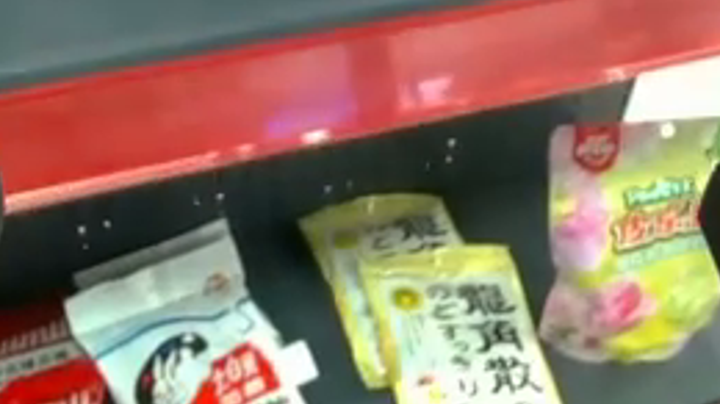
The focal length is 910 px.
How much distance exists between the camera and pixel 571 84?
0.37 m

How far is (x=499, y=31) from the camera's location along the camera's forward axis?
348mm

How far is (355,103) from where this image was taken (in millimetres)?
337

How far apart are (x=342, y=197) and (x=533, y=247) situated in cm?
17.7

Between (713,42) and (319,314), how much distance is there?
43.1 centimetres

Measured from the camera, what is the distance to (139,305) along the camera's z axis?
678 mm

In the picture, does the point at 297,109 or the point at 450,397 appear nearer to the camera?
the point at 297,109

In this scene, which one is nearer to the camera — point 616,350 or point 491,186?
point 616,350

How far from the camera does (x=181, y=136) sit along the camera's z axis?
1.040 ft

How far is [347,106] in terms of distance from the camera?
336mm

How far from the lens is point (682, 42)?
1.246 ft

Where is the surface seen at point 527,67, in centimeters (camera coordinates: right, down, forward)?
(6.3, -5.1, 35.8)

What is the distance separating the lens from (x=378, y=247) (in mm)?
780

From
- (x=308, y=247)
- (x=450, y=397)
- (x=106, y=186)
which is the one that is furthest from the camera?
(x=308, y=247)

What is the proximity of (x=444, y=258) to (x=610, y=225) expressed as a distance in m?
0.16

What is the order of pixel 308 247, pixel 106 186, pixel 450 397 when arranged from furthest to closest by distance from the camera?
pixel 308 247 > pixel 450 397 > pixel 106 186

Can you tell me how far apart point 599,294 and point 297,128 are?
1.389 feet

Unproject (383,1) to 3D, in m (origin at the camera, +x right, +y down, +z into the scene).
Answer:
(0.007, -0.072, 0.335)

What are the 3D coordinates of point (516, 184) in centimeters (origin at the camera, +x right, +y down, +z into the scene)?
(14.5, -1.5, 87.7)

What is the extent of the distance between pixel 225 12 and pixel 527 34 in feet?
0.38

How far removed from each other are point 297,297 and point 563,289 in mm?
214

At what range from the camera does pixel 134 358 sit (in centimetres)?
64.8
